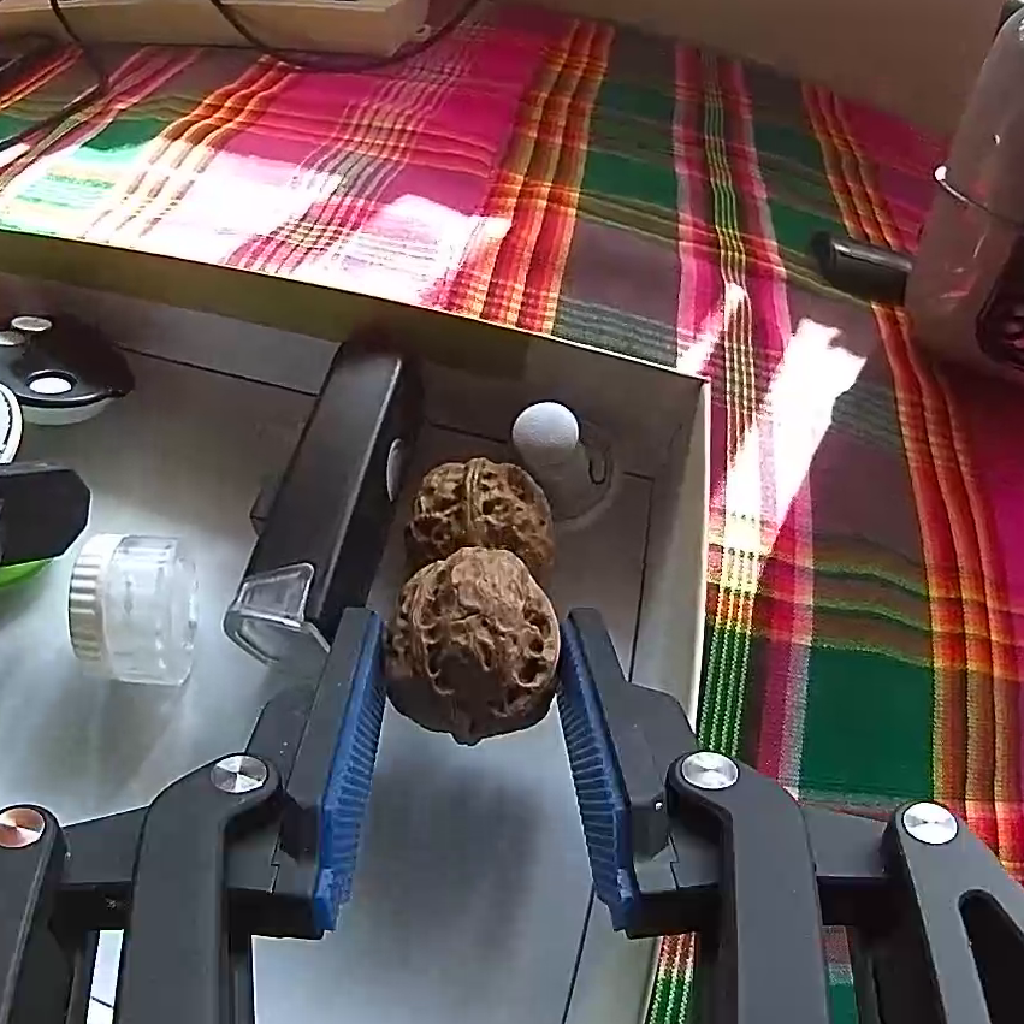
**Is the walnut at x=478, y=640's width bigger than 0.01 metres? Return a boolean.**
true

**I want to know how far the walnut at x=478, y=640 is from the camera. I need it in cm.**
10.4 centimetres from the camera.

